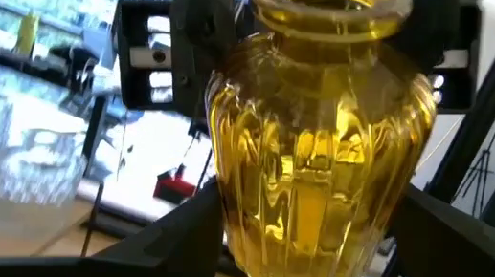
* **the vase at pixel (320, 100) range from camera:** 70 mm
